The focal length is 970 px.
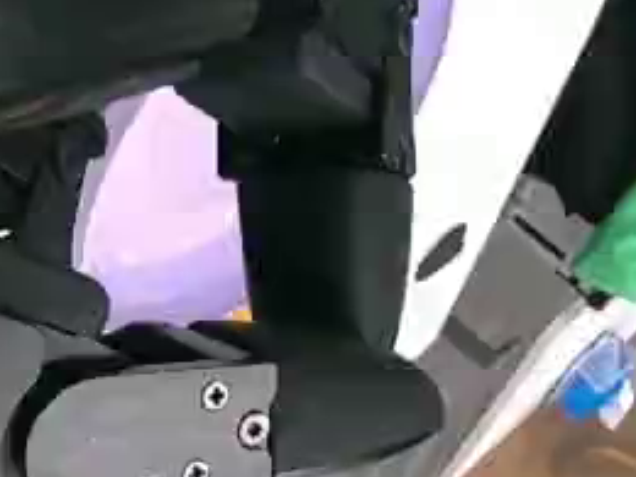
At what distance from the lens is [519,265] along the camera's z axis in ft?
3.474

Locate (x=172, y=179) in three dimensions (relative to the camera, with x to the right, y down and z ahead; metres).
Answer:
(-0.058, -0.023, 0.382)

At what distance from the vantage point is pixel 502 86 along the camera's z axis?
1.989ft

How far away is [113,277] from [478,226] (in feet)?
1.442

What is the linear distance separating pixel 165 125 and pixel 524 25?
28.5 centimetres

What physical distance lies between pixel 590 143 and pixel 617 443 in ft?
2.080

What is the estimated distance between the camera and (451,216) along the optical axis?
27.76 inches

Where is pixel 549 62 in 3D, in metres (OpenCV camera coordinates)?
(0.149, -0.114, 0.638)

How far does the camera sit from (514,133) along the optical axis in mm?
687

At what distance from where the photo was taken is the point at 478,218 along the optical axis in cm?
76.1

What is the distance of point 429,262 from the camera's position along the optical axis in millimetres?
736

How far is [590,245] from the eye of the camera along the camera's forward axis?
94.5 cm

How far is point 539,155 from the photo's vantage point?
3.049 feet

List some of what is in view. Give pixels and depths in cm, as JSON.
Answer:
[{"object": "plate", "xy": [162, 192], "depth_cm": 38.4}]
